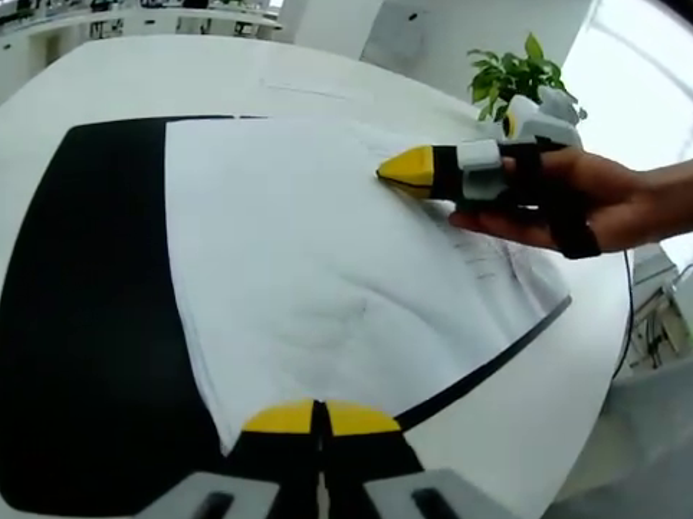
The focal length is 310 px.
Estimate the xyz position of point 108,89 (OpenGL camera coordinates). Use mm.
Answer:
(-309, 231, -261)

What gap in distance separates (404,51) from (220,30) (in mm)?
2908

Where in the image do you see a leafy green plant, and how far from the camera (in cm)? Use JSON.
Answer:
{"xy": [509, 72], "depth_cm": 68.0}

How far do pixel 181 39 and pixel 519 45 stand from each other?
2.615 meters

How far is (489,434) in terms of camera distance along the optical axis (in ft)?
0.461

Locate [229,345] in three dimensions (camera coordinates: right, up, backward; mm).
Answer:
(-51, -39, -123)

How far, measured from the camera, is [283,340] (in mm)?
136

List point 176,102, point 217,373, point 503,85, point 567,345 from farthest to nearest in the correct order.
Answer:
point 503,85 → point 176,102 → point 567,345 → point 217,373

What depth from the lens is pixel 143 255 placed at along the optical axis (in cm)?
13.8

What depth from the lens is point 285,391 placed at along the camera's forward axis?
0.389ft

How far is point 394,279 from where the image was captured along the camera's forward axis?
18.7 centimetres

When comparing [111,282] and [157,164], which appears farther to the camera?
[157,164]

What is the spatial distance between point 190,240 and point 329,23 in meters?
2.951

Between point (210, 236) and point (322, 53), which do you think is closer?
point (210, 236)

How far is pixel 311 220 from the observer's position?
20.1 centimetres

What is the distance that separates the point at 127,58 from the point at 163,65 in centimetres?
12.9

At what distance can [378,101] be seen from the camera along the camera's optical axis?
551mm

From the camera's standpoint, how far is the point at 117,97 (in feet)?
0.831
